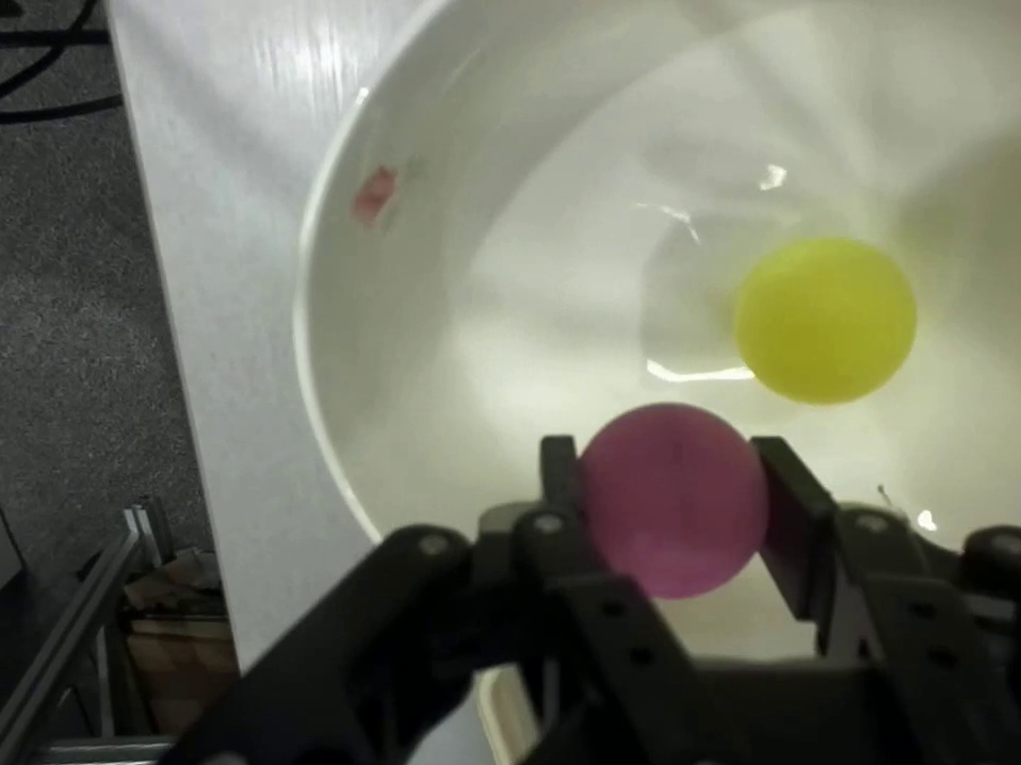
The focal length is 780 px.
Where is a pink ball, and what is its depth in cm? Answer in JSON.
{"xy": [674, 498], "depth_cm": 14.8}
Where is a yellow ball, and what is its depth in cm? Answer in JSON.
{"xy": [825, 319], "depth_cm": 17.6}
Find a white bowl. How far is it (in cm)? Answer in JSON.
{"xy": [404, 351], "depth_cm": 17.9}
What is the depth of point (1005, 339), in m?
0.180
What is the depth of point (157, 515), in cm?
132.5
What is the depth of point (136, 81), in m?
0.211
